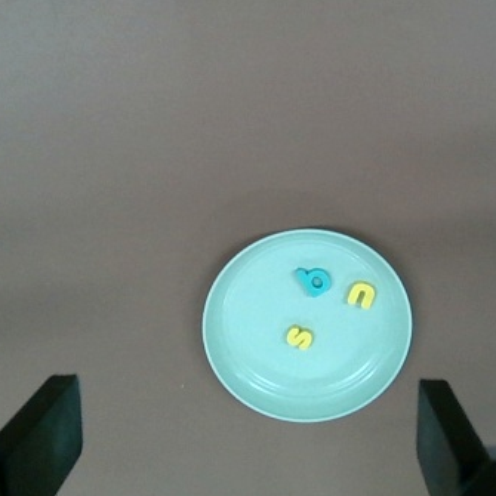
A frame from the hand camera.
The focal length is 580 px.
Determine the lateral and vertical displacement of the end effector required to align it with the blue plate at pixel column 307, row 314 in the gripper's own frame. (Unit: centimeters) right 2.9 cm; down 11.4 cm
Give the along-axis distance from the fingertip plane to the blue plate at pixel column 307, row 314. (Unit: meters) 0.386 m
